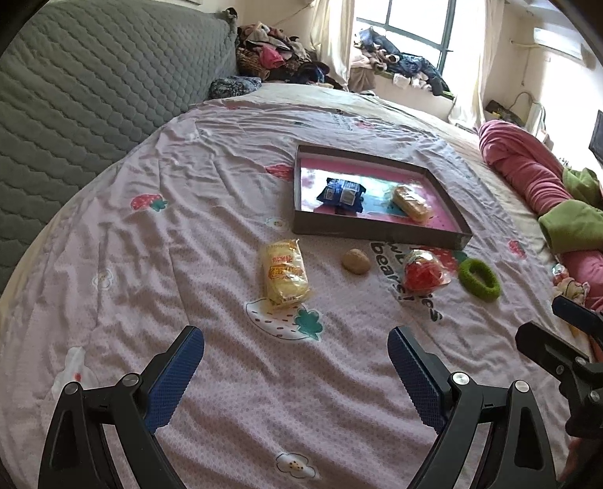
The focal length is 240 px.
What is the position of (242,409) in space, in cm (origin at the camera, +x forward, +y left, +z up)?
(15.8, 4.8, -13.3)

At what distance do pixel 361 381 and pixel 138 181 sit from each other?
1.560 feet

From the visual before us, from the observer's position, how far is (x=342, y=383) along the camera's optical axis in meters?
0.187

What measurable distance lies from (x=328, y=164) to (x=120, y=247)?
1.344 feet

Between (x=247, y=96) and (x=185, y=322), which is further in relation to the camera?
(x=247, y=96)

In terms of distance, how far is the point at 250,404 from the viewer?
0.164m

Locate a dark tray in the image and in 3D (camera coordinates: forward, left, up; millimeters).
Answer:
(374,231), at (337, -105, 20)

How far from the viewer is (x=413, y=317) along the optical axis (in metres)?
0.248

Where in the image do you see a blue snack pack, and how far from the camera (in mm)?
[341, 194], 367 mm

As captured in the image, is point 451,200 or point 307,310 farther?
point 451,200

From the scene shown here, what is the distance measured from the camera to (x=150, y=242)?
277 millimetres

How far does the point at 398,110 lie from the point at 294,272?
1.413 metres

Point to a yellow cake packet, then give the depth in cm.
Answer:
[284, 273], 24.7 cm

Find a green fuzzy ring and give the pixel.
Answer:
[478,278]

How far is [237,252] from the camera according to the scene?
0.955 ft

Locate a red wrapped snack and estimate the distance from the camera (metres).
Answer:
(423, 272), 0.248 metres

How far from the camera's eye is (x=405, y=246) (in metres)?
0.349

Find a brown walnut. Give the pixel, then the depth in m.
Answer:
(355,261), 0.291 m

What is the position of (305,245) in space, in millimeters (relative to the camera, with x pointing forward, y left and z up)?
(321, -5, -1)

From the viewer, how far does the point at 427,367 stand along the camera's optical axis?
0.245ft

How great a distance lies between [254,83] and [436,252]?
136.4 centimetres

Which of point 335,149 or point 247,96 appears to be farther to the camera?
point 247,96

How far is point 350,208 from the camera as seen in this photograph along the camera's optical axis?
14.41 inches
